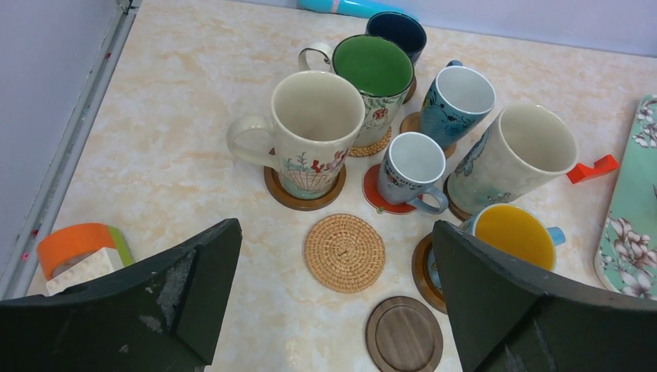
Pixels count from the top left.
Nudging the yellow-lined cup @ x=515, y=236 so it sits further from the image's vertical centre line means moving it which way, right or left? right
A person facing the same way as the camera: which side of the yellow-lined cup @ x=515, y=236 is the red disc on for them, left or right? left
